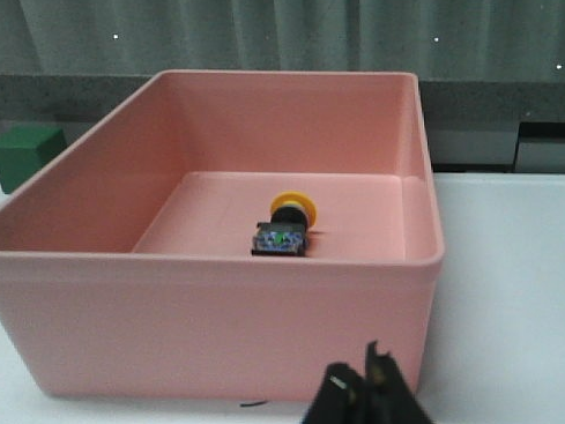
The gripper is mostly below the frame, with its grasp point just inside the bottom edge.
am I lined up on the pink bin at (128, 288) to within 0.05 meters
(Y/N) N
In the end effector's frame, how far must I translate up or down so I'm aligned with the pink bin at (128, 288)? down by 45 millimeters
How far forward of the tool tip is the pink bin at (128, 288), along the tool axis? about 155 millimeters
